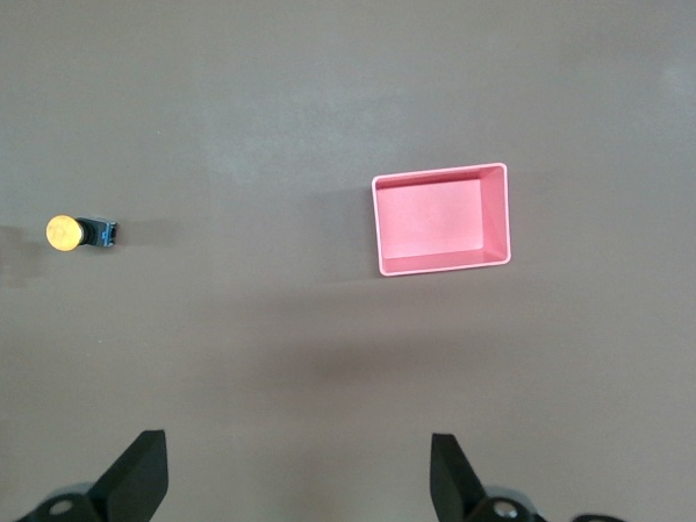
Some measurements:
What would it take, sideways and vertically, for the arm to point at the yellow button? Answer in cm. Roughly is fine. Write numbers in words.
Answer: Left: twenty-eight centimetres / up: seven centimetres
Relative to the gripper, how far over to the left or right is the pink bin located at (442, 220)? Answer in cm. Roughly is fine. Write numbers in words.
Answer: Right: fifteen centimetres
From the hand camera, give the pink bin's vertical offset from the gripper centerline. Answer in cm. Roughly is fine. Write numbers in words.
Answer: Up: nine centimetres
How far should I advance the hand so its fingertips are level with the pink bin? Answer in cm. Roughly is fine. Write numbers in words.
Answer: Forty centimetres
